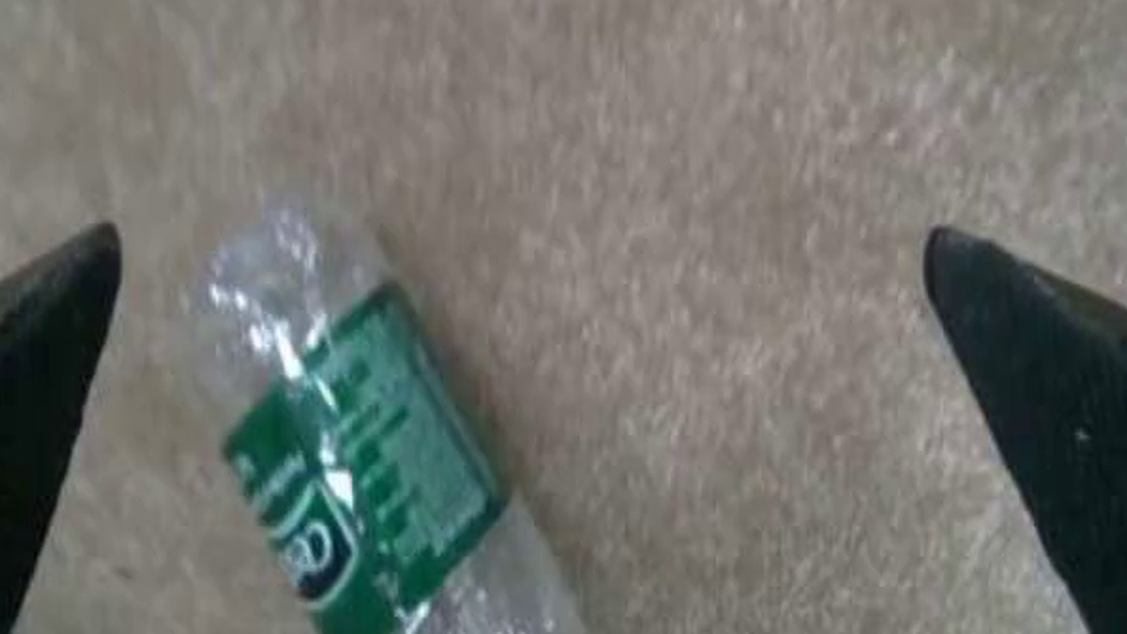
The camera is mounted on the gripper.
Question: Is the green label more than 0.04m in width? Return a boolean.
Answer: True

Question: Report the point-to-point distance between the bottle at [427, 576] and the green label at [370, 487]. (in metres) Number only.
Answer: 0.03

